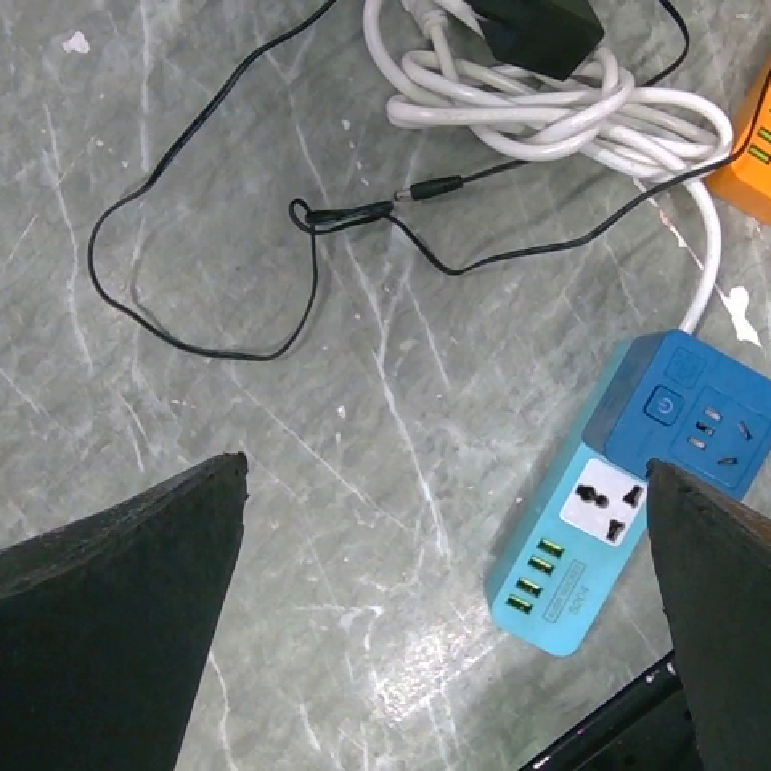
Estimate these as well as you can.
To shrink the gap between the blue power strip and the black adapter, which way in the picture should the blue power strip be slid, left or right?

Left

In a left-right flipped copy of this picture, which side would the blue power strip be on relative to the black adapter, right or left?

Left

